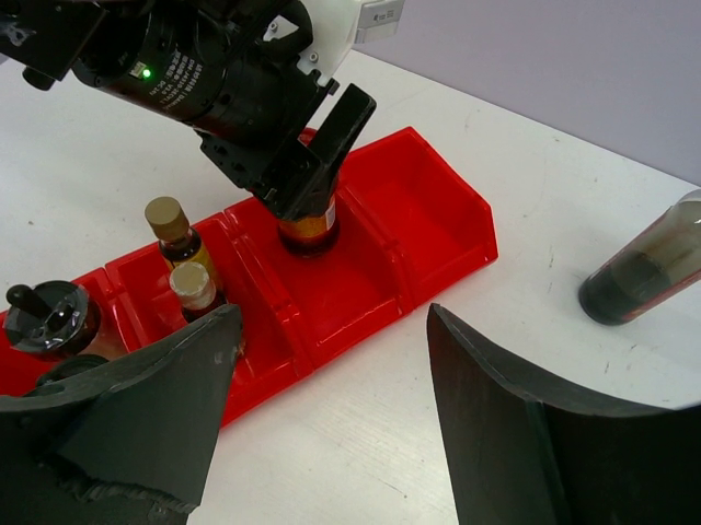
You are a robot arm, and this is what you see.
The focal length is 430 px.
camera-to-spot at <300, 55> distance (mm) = 259
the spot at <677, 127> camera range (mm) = 558
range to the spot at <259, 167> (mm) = 279
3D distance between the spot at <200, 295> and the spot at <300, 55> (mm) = 178
